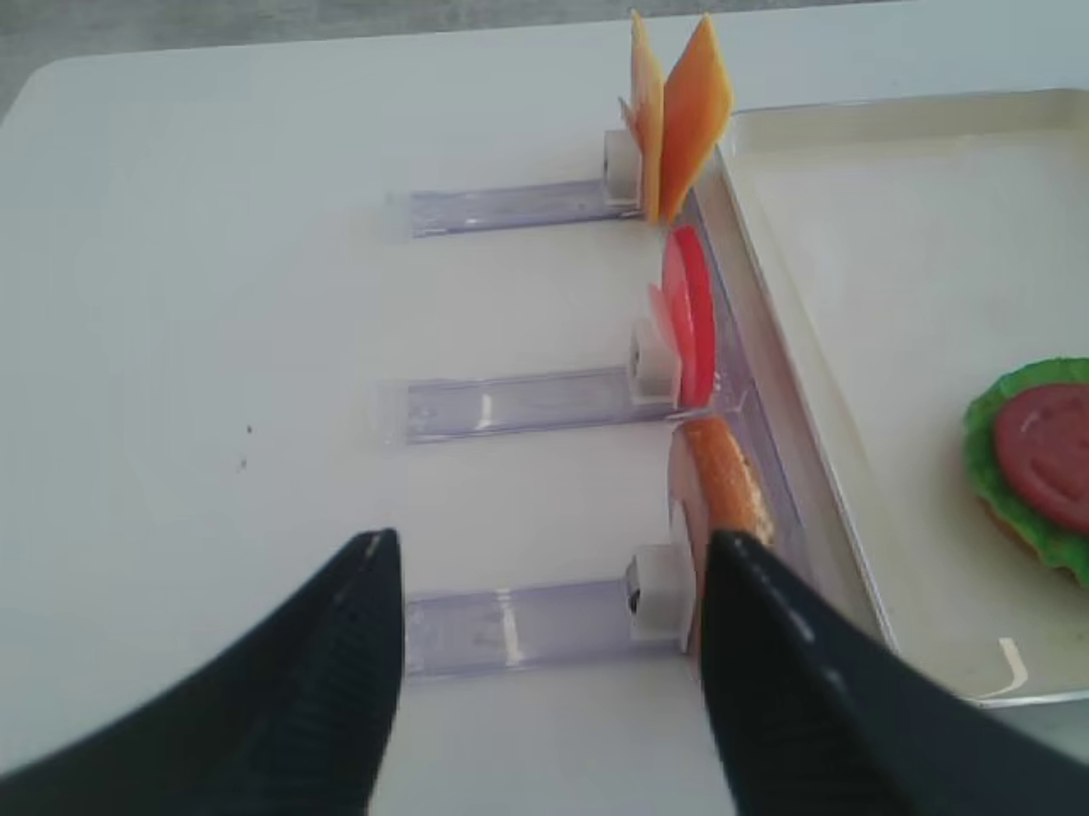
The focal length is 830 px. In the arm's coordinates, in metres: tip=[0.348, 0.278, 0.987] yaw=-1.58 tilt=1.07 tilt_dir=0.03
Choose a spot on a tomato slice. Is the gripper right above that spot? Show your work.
Tomato slice: pixel (1042, 429)
Going straight down, the gripper lands: below the image
Gap right in the image: about 0.195 m
Gap up in the image: about 0.148 m
Image right, in the arm's axes = (cos(yaw), sin(yaw)) = (cos(-1.58), sin(-1.58)) = (-0.009, -1.000)
Image up, in the arm's axes = (-sin(yaw), cos(yaw)) = (1.000, -0.009)
Move = gap right * image right + gap up * image up = 0.195 * (-0.009, -1.000) + 0.148 * (1.000, -0.009) = (0.146, -0.196) m
Target = tip + move = (0.348, 0.278) + (0.146, -0.196) = (0.494, 0.082) m
Length of the move = sqrt(0.146^2 + (-0.196)^2) = 0.244 m
Lined up (within 0.02 m)? 0.244 >= 0.02, so no
